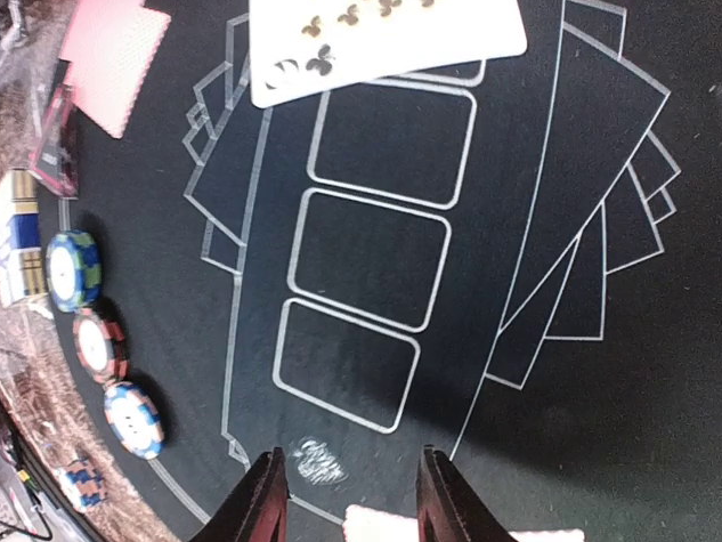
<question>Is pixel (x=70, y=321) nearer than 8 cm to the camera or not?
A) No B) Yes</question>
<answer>A</answer>
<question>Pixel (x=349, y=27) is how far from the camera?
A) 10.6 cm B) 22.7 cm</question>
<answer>A</answer>
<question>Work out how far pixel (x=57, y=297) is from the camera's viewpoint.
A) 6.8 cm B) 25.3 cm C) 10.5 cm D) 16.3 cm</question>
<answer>D</answer>
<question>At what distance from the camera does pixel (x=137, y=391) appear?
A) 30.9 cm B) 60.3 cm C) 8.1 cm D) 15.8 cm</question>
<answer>D</answer>
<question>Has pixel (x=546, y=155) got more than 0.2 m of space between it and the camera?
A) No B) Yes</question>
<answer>A</answer>
